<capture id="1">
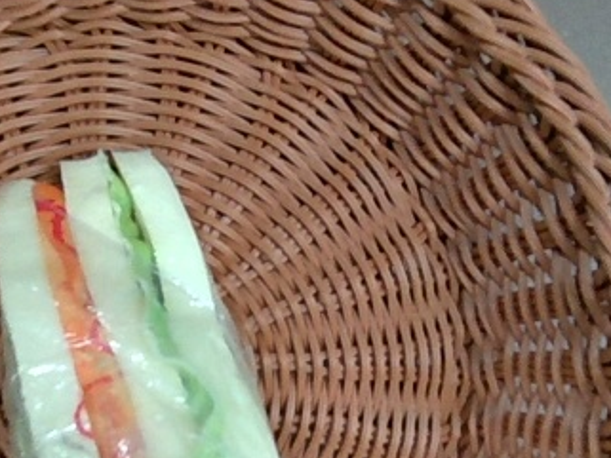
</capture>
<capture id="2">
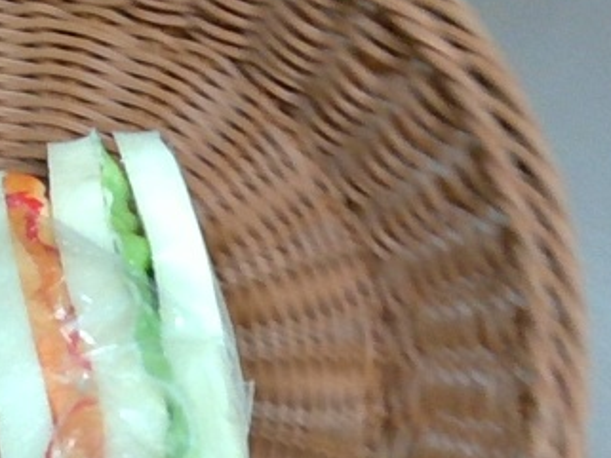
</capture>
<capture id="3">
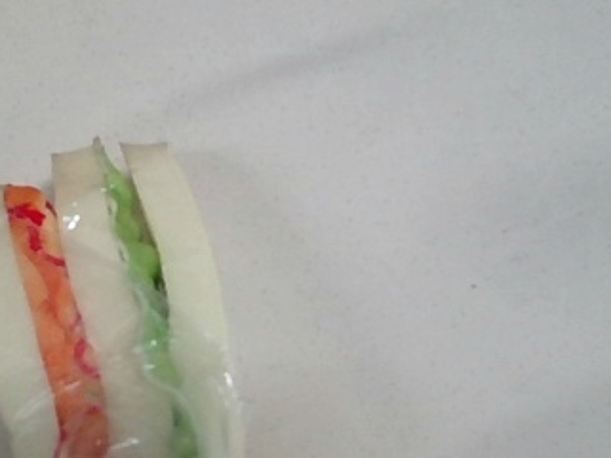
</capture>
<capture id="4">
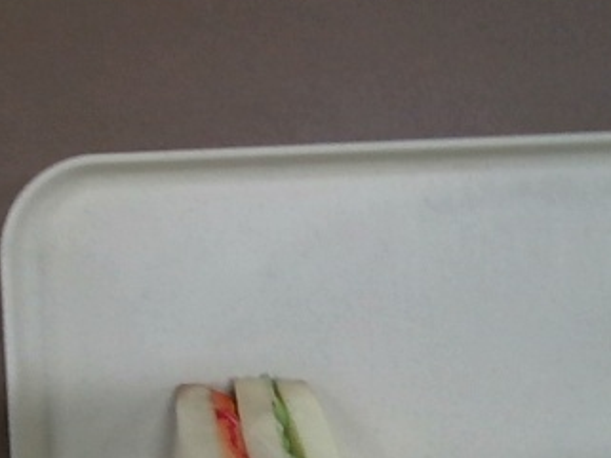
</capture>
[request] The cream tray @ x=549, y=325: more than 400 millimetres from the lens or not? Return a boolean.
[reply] false
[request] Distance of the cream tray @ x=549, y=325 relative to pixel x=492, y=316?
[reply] 21 millimetres
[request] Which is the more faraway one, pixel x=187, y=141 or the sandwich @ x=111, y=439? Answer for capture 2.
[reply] pixel x=187, y=141
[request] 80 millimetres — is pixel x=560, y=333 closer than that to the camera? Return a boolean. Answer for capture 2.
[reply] false
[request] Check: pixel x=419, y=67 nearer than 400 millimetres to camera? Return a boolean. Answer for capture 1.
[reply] true
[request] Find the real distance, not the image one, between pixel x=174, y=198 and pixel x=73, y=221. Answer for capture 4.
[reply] 37 millimetres
